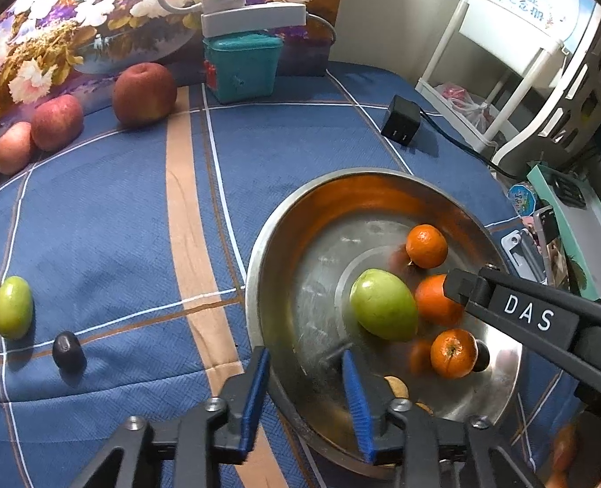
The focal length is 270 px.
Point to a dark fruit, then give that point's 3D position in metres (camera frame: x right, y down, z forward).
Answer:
(481, 355), at (0.141, 0.081, 0.162)

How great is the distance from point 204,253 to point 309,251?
7.6 centimetres

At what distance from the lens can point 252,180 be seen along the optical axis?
22.5 cm

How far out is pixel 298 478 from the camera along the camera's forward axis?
0.119 meters

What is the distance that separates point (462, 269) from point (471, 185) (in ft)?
0.491

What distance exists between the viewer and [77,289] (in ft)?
0.497

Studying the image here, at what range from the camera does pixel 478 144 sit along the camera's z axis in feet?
1.319

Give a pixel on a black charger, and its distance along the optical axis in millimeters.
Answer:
[400, 120], 281 millimeters

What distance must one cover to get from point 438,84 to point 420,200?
0.468 meters

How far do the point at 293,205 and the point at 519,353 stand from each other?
0.723 feet

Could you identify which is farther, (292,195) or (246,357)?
(292,195)

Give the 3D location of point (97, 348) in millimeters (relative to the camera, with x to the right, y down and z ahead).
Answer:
(-139, 65, 135)

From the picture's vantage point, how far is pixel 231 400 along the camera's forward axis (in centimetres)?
7.3

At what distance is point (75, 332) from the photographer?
13.6cm

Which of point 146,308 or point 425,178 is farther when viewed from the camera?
point 425,178

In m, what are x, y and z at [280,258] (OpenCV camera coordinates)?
(-0.013, 0.010, 0.173)

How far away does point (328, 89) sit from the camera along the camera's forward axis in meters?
0.348

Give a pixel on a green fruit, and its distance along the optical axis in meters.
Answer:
(382, 304), 0.157 meters

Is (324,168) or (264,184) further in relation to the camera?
(324,168)

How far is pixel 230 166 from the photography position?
9.02 inches

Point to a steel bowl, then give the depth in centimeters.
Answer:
(281,233), 17.3 centimeters

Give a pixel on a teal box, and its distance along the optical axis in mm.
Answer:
[244, 67], 255 mm
